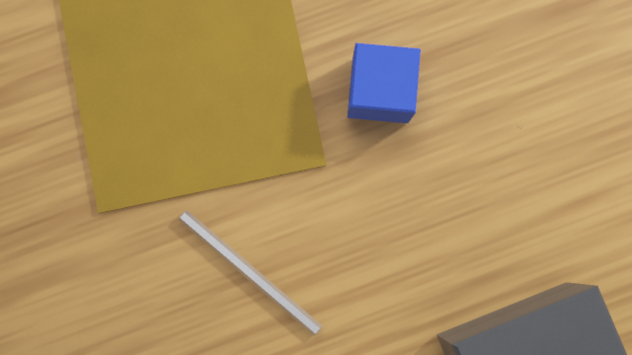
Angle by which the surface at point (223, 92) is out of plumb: 90 deg
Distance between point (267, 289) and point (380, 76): 95 mm
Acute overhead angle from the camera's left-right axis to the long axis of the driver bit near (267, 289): 40 deg
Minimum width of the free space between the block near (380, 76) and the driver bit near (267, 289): 71 mm
